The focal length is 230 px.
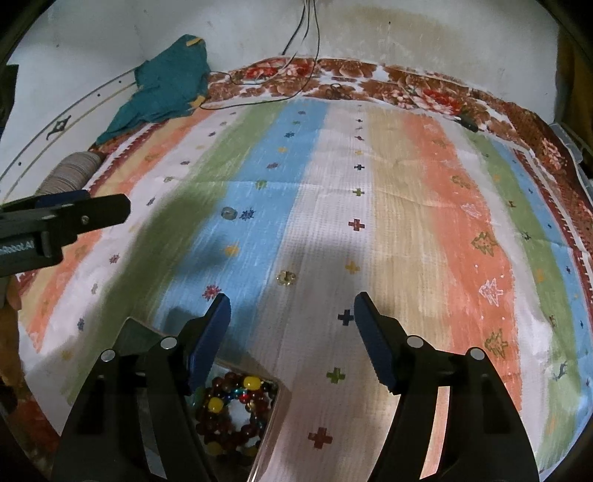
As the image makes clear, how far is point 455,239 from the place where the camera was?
24.5cm

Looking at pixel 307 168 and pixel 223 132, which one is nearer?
pixel 307 168

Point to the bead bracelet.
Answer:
[237, 408]

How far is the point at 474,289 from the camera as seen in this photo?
204 mm

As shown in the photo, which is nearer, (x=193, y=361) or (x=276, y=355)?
(x=193, y=361)

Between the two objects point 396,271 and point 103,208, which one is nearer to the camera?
point 103,208

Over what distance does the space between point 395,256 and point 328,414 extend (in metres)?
0.178

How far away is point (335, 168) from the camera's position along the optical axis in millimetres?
341

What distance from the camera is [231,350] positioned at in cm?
19.3

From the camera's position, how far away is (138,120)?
23.84 inches

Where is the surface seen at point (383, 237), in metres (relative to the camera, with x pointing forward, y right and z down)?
(0.256, 0.103, -0.006)

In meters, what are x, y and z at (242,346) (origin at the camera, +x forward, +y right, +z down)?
(0.195, -0.051, 0.098)

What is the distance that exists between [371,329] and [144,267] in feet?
0.917

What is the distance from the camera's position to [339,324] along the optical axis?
0.659 ft

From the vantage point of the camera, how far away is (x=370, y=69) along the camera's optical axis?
623 mm

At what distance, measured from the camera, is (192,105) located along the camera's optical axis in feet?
2.063

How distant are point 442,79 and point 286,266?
947 mm

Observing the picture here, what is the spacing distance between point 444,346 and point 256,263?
8.68 inches
